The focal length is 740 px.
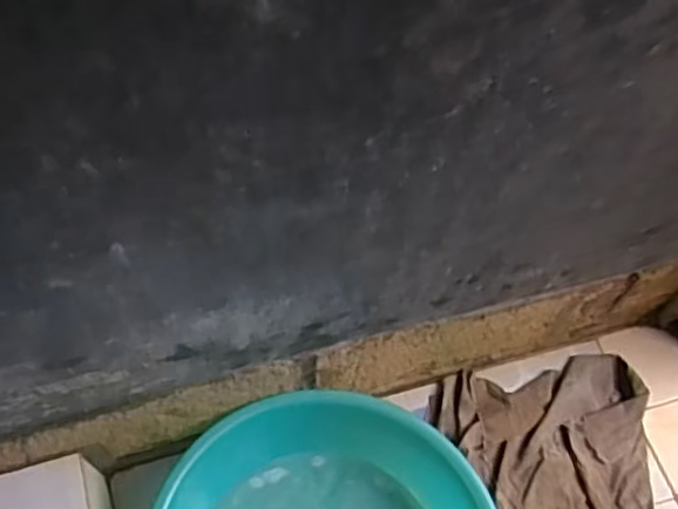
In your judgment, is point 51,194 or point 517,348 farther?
point 517,348

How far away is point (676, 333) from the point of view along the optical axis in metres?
1.412

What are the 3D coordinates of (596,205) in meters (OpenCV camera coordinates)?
(0.311, -0.055, 0.953)

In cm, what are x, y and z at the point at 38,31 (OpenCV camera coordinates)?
(-18.8, -13.8, 46.5)

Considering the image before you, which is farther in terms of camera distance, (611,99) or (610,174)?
(610,174)

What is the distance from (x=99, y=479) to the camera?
1121 mm

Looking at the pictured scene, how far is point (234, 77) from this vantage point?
1.828 feet

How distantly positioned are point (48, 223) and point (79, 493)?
59.7 centimetres

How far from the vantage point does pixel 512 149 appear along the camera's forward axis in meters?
0.766

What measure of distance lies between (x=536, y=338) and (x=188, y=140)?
35.44 inches

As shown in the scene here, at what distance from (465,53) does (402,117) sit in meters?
0.074

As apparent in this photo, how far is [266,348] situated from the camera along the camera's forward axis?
1.000 metres

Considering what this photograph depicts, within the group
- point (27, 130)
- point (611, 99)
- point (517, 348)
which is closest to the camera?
point (27, 130)

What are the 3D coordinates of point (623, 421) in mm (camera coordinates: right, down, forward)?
(490, 293, 1310)

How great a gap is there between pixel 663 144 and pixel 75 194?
0.637 m

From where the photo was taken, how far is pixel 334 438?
1.232 metres

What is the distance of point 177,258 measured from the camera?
0.728 metres

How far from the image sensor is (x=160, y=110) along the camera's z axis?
55.5 cm

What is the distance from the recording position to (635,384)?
1.345 meters

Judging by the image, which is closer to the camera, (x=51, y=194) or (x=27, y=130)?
(x=27, y=130)

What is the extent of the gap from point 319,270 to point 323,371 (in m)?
0.324

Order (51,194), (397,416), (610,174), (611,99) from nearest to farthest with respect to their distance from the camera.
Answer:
(51,194) < (611,99) < (610,174) < (397,416)

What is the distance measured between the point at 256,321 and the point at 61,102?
451 millimetres
